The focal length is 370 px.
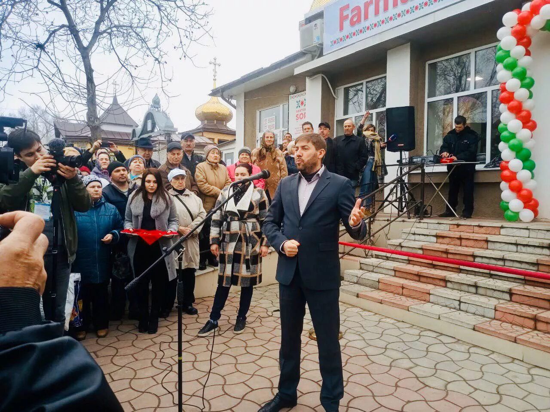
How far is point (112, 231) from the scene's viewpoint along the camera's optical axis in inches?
178

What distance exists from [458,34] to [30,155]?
27.7 ft

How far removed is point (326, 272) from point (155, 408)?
5.72ft

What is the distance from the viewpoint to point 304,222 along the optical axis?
9.43 feet

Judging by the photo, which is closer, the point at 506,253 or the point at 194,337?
the point at 194,337

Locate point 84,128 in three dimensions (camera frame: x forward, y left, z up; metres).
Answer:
(6.72, 3.44, 1.39)

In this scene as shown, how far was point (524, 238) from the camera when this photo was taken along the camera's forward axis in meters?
5.42

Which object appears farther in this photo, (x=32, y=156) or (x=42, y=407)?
(x=32, y=156)

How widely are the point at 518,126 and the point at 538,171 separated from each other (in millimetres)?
905

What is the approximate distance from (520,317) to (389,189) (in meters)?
4.93

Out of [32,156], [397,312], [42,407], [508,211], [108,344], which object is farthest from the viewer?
[508,211]

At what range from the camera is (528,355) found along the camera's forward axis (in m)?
3.75

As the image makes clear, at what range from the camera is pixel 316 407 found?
2994 millimetres

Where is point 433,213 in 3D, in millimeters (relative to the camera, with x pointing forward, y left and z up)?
(8336, -3558, -178)

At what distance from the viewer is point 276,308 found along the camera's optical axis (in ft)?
18.4

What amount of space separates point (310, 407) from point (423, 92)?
7940 mm

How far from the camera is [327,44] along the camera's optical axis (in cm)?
1013

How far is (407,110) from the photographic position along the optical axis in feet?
24.9

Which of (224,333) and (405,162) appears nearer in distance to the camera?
(224,333)

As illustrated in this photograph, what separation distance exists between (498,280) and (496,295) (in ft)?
1.17

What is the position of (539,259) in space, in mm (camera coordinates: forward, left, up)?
(4820, -3433, -699)

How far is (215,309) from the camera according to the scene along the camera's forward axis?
4.53 meters

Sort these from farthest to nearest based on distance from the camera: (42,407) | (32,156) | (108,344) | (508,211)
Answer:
(508,211)
(108,344)
(32,156)
(42,407)
